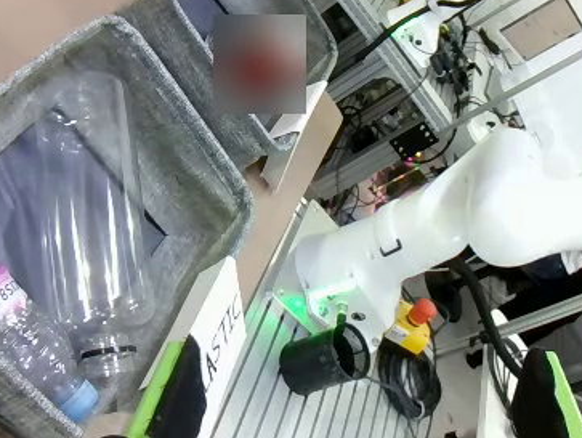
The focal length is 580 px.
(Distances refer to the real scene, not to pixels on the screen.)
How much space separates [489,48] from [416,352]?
1.918 metres

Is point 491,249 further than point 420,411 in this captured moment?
No

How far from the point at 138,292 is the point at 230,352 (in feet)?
0.308

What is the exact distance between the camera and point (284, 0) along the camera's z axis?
77.5 centimetres

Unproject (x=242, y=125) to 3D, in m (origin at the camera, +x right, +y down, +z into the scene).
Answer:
(-0.049, -0.094, 0.581)

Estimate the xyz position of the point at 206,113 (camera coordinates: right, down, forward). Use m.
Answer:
(-0.087, -0.108, 0.584)

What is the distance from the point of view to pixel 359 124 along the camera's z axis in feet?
7.410

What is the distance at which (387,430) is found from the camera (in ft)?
3.041

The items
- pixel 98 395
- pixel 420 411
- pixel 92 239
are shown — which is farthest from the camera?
pixel 420 411

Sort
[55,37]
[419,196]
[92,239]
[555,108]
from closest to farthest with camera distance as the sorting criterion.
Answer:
[92,239] < [55,37] < [419,196] < [555,108]

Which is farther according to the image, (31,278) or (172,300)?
(172,300)

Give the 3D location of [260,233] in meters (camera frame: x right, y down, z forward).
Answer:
(-0.034, 0.016, 0.656)

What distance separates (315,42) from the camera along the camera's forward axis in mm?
799

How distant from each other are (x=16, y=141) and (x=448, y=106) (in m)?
1.717

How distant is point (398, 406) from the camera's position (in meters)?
0.976

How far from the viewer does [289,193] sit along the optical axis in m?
0.730

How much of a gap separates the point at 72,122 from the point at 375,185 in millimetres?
1782

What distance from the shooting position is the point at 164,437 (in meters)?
0.111

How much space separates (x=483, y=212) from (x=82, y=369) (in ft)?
1.682

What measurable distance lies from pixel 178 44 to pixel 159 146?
0.105 meters

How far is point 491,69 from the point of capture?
7.235 feet

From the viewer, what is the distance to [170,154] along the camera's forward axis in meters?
0.522

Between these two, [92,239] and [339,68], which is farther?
[339,68]
